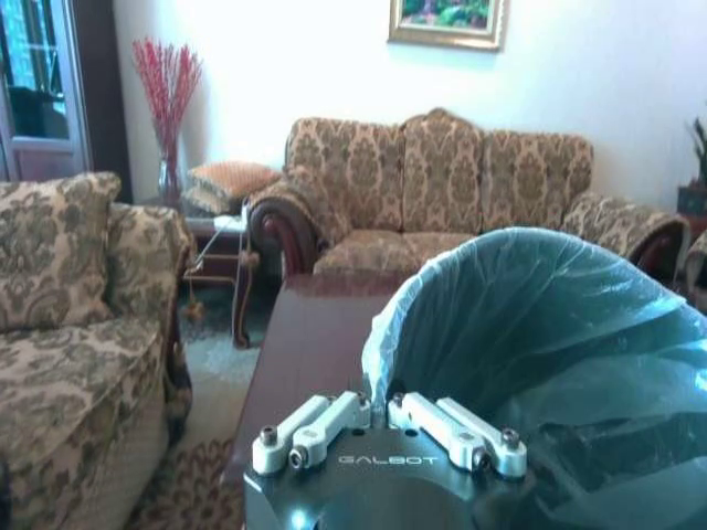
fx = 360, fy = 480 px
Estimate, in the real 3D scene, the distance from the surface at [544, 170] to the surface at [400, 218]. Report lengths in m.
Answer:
1.00 metres
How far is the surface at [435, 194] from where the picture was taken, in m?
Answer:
2.41 metres
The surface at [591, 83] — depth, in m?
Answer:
2.65 metres
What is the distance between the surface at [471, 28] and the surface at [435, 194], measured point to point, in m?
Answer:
0.96 metres
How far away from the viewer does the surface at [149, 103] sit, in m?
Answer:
2.29 metres
